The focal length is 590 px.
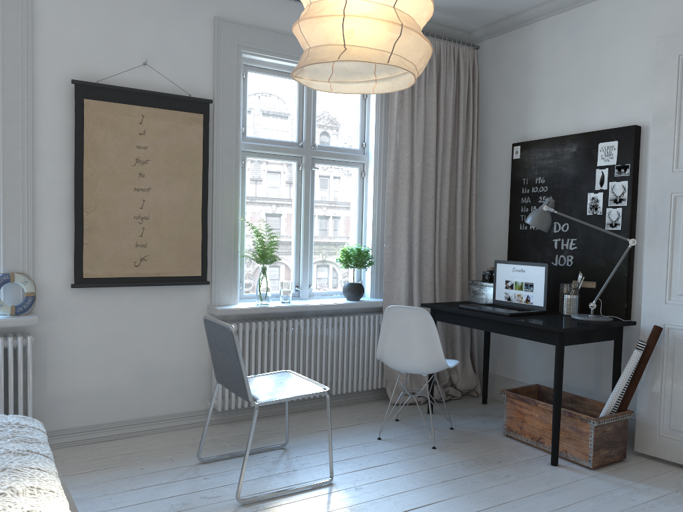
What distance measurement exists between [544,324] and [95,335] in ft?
8.26

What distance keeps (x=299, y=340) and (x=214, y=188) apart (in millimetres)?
1139

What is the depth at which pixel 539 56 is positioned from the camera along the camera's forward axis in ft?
13.6

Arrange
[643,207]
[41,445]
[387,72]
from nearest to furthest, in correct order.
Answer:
[387,72] < [41,445] < [643,207]

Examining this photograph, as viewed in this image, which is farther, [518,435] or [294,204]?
[294,204]

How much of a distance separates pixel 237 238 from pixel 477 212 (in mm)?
1880

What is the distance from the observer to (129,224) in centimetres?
340

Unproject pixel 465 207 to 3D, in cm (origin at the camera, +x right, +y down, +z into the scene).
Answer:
(94, -45, 449)

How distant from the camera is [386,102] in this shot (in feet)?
14.2

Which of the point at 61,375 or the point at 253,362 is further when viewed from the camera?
the point at 253,362

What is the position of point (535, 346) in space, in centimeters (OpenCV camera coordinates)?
(138, 56, 420)

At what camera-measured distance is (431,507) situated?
8.74ft

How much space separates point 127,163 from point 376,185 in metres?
1.77

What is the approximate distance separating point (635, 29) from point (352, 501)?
3.14 m

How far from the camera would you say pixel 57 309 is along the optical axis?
10.7 ft

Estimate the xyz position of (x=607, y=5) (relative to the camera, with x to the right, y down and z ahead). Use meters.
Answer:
(1.67, -1.64, 3.70)

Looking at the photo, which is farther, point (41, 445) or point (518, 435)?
point (518, 435)

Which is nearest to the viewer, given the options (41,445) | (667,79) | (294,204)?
(41,445)

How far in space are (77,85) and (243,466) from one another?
2206 millimetres

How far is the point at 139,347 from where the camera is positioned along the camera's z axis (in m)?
3.51

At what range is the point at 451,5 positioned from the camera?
161 inches

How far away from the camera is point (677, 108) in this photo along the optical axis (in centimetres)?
318

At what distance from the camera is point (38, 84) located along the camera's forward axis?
316 cm
